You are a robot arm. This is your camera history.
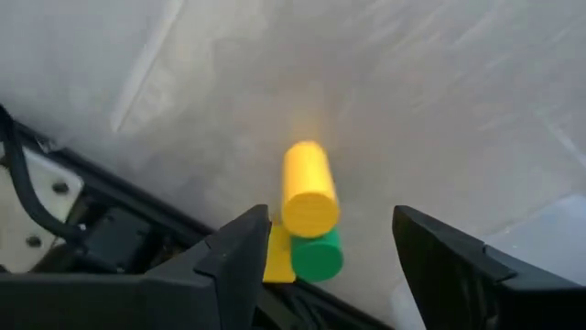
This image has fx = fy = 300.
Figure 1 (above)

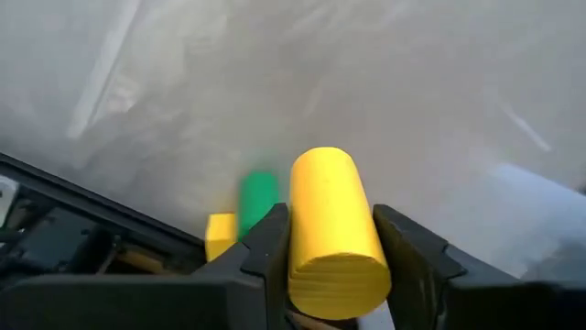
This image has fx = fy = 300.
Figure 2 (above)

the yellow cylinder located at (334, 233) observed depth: 3.3 inches
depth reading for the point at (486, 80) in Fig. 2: 8.6 inches
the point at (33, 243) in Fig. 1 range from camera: 8.1 inches
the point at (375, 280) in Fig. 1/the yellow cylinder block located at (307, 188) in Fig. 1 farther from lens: the point at (375, 280) in Fig. 1
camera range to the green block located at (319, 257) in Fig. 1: 6.7 inches
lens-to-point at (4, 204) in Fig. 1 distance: 7.3 inches
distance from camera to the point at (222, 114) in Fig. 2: 7.9 inches
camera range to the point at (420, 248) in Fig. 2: 2.8 inches
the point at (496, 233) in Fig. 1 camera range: 9.7 inches
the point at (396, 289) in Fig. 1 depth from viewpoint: 10.7 inches
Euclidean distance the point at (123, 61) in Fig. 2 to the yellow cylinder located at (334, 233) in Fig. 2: 6.7 inches
